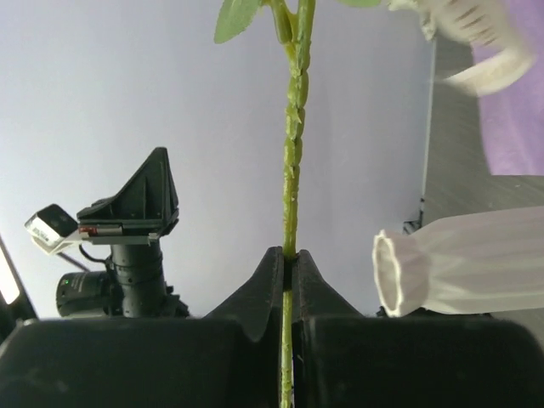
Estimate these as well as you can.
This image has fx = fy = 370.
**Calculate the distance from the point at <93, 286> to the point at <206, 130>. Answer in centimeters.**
41.0

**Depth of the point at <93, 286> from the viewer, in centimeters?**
45.6

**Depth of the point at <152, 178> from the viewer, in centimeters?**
42.4

